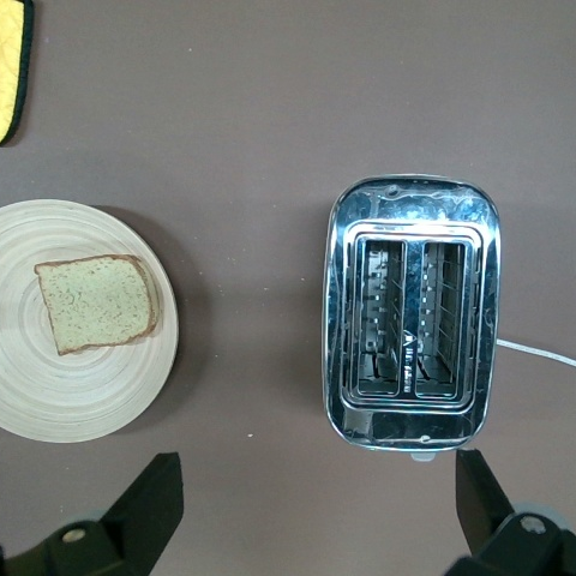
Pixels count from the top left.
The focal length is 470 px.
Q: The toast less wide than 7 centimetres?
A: No
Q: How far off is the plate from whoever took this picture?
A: Its depth is about 59.1 centimetres.
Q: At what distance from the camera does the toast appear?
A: The toast sits about 57.9 centimetres away.
